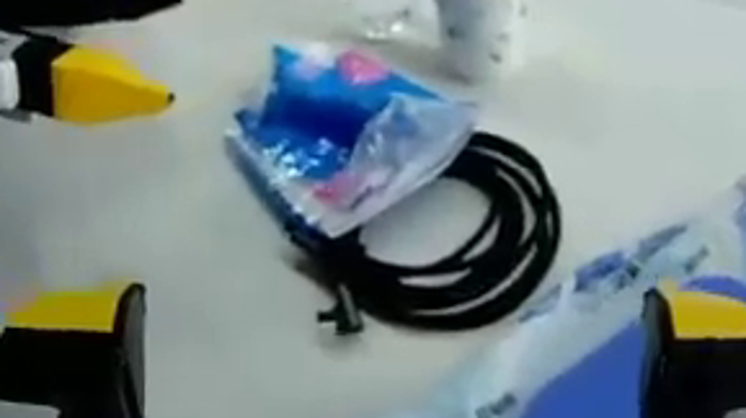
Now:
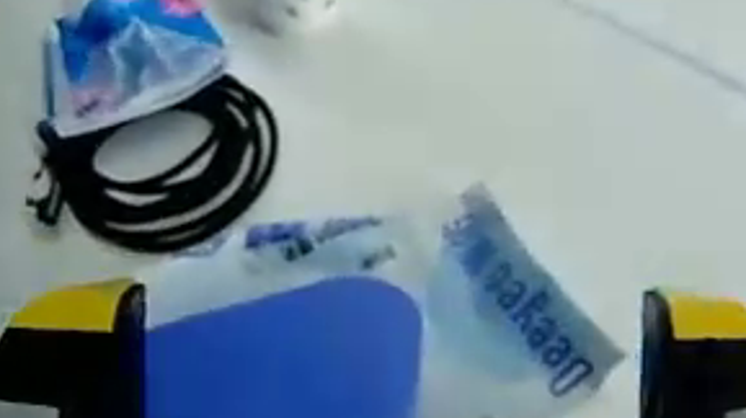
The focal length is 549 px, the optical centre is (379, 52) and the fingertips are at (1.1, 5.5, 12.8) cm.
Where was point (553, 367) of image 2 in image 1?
out of view
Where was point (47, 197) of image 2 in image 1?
[338, 306]
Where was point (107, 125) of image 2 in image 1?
[377, 212]
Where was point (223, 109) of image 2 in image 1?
[490, 169]
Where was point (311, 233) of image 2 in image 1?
[631, 257]
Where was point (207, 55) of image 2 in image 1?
[457, 115]
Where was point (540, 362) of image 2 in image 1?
out of view
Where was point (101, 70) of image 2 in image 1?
[364, 153]
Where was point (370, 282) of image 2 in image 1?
[702, 281]
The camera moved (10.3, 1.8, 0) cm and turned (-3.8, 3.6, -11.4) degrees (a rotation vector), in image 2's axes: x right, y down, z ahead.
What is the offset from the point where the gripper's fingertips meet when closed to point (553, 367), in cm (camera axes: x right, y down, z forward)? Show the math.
In image 1: out of view, so can't triangulate
Depth ~ 15.3 cm
Right of the camera ~ 5.7 cm
Down from the camera ~ 10.4 cm
From the fingertips = (right, down, depth) - fingertips = (5.7, 10.4, 15.3) - (1.1, 5.5, 12.8) = (4.6, 4.9, 2.5) cm
Between the fingers? no
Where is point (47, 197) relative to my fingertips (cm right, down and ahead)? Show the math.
In image 1: (338, 306)
Lens distortion: too large to triangulate
Depth ~ 21.0 cm
Right of the camera ~ -15.1 cm
Down from the camera ~ 6.6 cm
From the fingertips = (right, down, depth) - fingertips = (-15.1, 6.6, 21.0) - (1.1, 5.5, 12.8) = (-16.2, 1.1, 8.2) cm
Between the fingers? no
